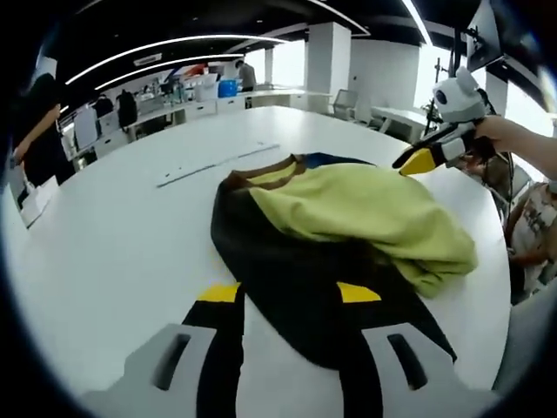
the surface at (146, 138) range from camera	580 mm
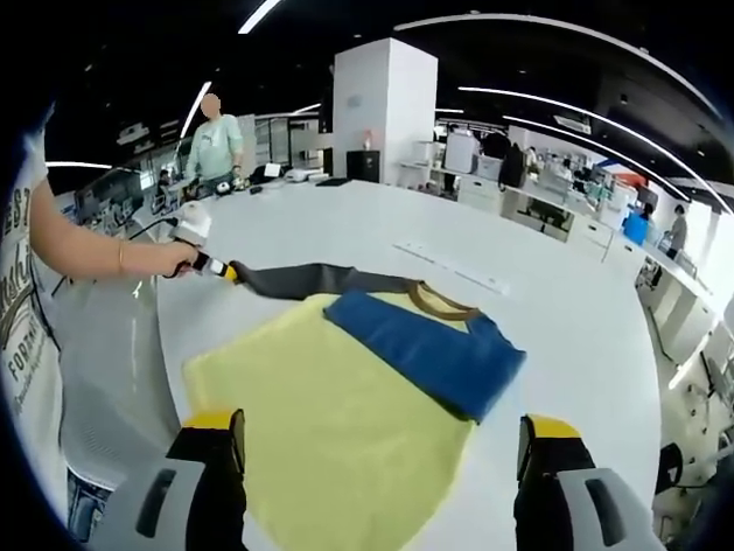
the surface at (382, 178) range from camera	2820 mm
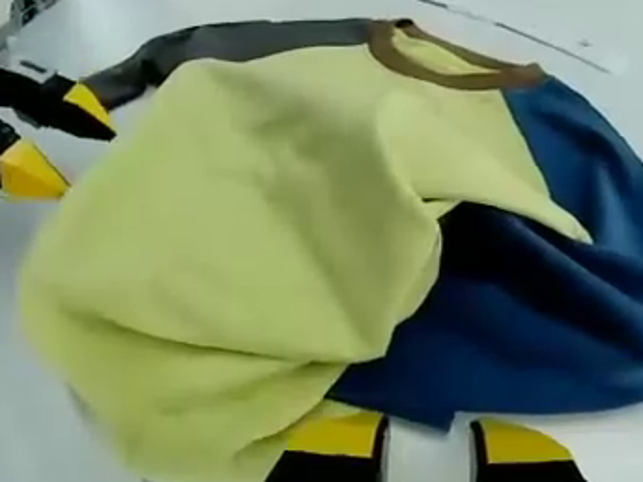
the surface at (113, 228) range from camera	196 mm
